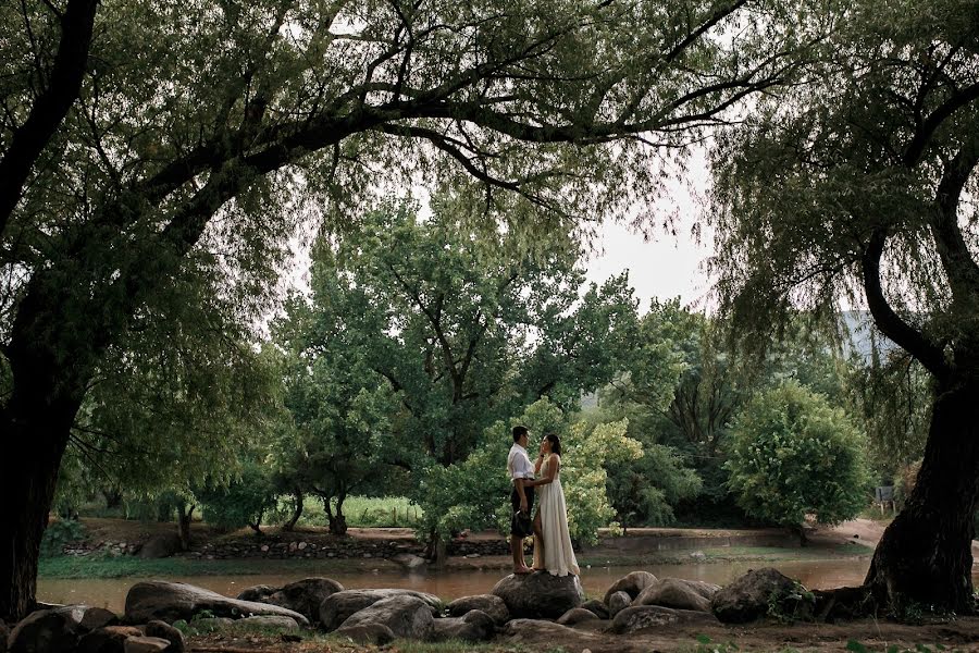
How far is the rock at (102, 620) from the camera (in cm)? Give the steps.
Endpoints: (80, 624), (117, 615)
Real span ≈ 36.6 cm
Apparent span = √((117 - 80)² + (624 - 615)²) = 38 px
Focal length ≈ 870 px
Distance = focal length · real span / apparent span = 870 · 36.6 / 38 = 837.9 cm
